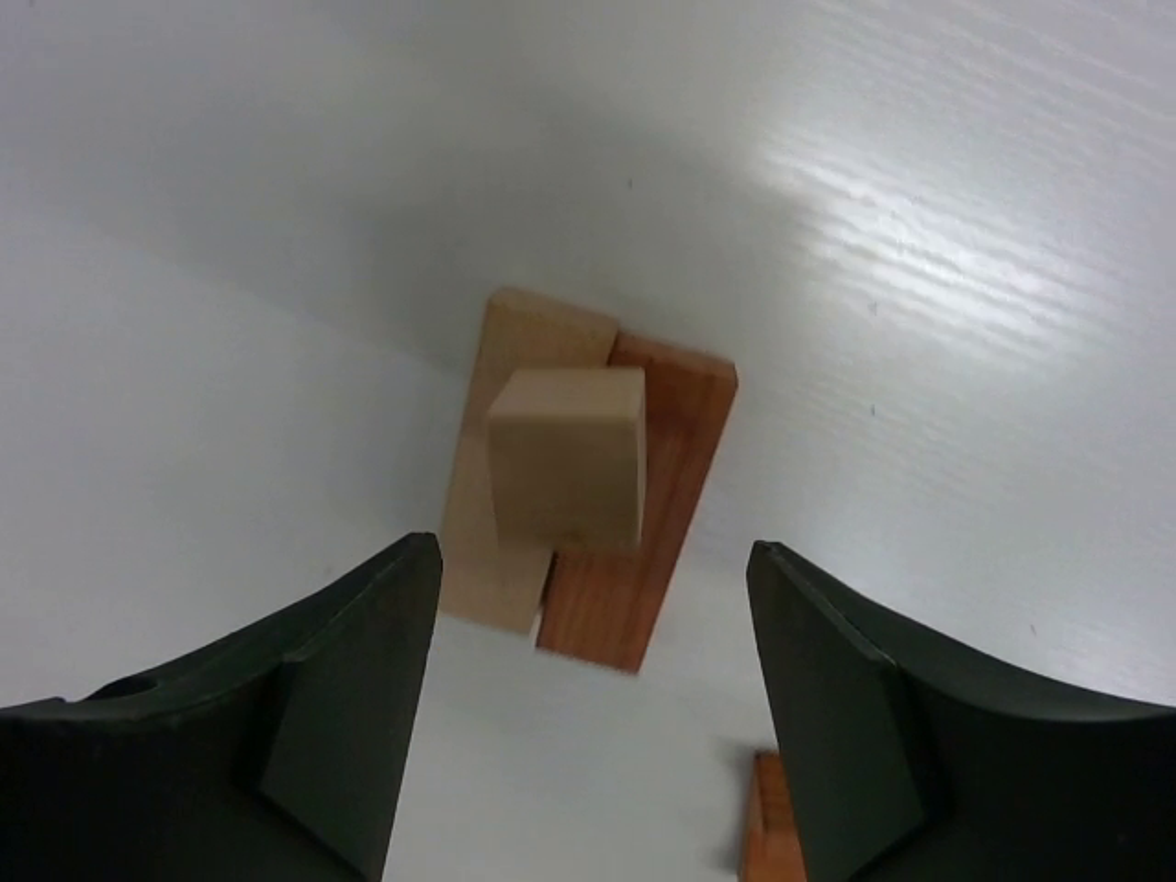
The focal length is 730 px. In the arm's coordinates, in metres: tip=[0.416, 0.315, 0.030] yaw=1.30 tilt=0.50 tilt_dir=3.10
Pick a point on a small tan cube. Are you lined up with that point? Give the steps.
Small tan cube: at (565, 427)
Spot straight below the gripper: (587, 554)
Gap right in the image ≈ -0.004 m
Gap up in the image ≈ 0.029 m
Image right, in the arm's axes = (cos(yaw), sin(yaw)) = (cos(1.30), sin(1.30)) = (0.267, 0.964)
Image up, in the arm's axes = (-sin(yaw), cos(yaw)) = (-0.964, 0.267)
Move = gap right · image right + gap up · image up = -0.004 · (0.267, 0.964) + 0.029 · (-0.964, 0.267) = (-0.029, 0.004) m
New position = tip + move = (0.416, 0.315) + (-0.029, 0.004) = (0.387, 0.319) m
Length of the move = √((-0.029)² + 0.004²) = 0.029 m
Lined up (within 0.02 m)? 0.029 ≥ 0.02, so no
